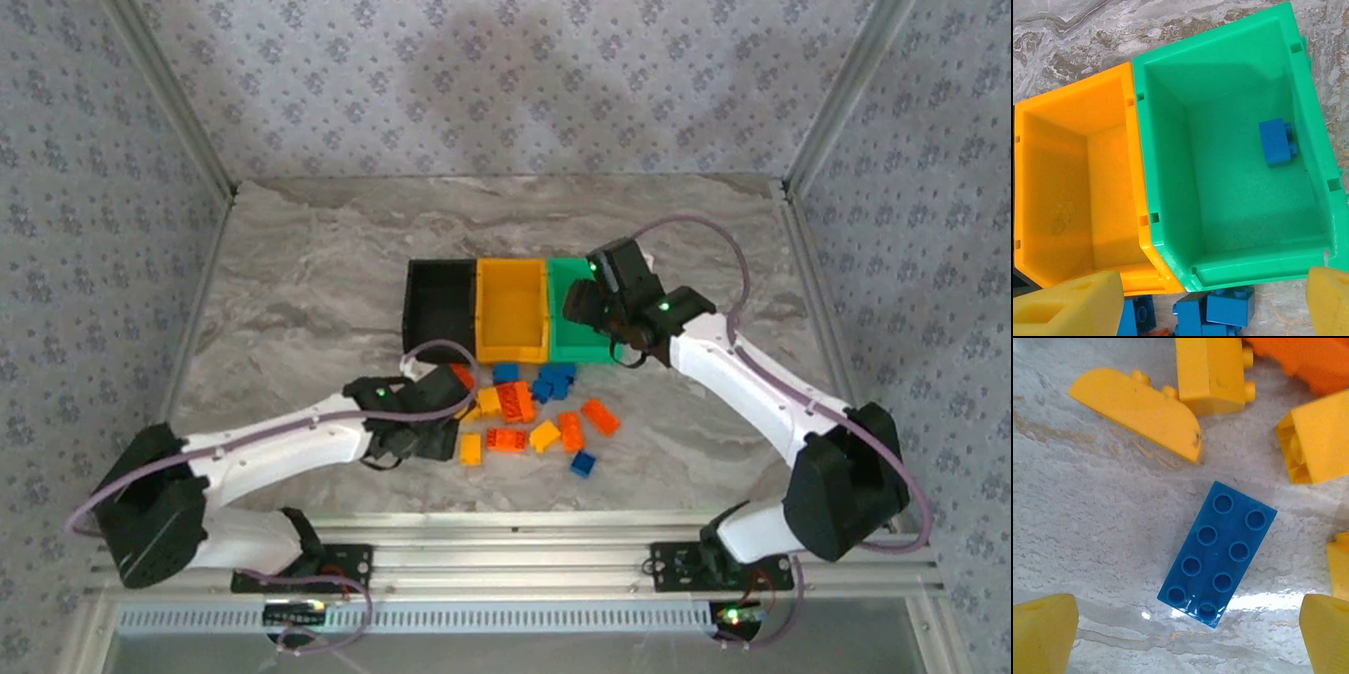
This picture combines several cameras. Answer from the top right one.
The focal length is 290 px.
Query: Is the green bin near (1269, 262) inside 6 cm of the manipulator's finger tips?
Result: no
Query: Forward distance along the tool axis, fingertips to the yellow-orange bin near (1109, 219)? Give it in centimetres. Number only.
Result: 17.2
Query: Left or right: which way must the jaws travel to line up with the yellow-orange bin near (1109, 219)?
Result: left
